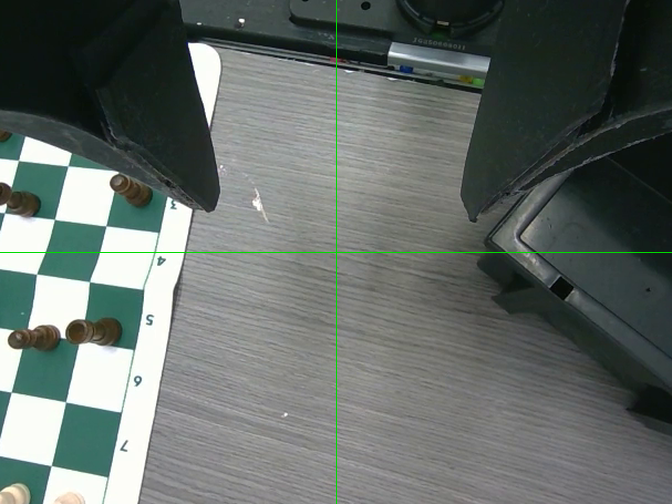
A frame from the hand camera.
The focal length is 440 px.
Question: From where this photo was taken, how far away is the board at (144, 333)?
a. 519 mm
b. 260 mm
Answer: b

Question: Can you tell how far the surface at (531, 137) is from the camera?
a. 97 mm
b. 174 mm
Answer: a

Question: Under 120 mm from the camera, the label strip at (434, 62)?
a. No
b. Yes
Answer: a

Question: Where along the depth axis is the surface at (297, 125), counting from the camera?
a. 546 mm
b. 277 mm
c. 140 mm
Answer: b

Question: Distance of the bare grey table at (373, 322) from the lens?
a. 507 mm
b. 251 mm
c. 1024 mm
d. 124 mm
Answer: b

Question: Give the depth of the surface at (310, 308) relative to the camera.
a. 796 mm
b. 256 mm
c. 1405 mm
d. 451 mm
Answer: b

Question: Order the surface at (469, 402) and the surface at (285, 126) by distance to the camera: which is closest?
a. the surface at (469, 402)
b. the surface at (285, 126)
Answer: a

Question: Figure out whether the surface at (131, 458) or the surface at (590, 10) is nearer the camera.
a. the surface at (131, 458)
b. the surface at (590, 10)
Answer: b

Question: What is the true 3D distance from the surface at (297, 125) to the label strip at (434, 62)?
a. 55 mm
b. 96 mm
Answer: b

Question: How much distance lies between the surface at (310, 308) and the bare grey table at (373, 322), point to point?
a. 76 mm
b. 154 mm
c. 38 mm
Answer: c

